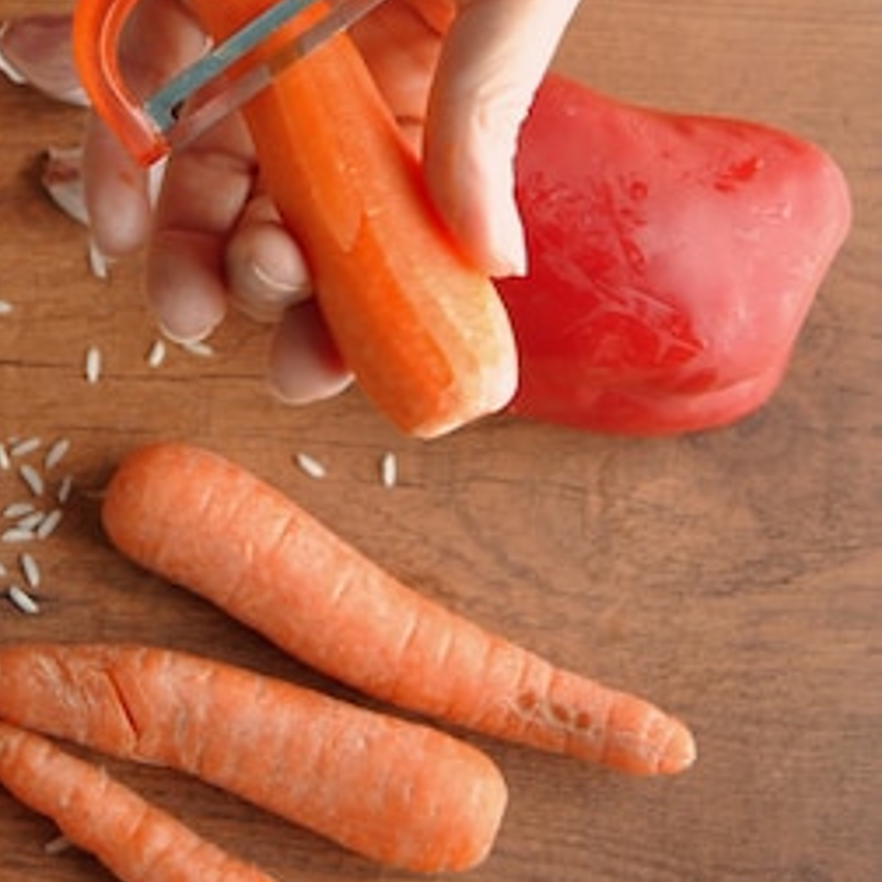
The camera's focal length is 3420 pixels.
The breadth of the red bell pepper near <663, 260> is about 7.3 cm.
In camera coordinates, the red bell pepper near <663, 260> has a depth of 72.6 cm.
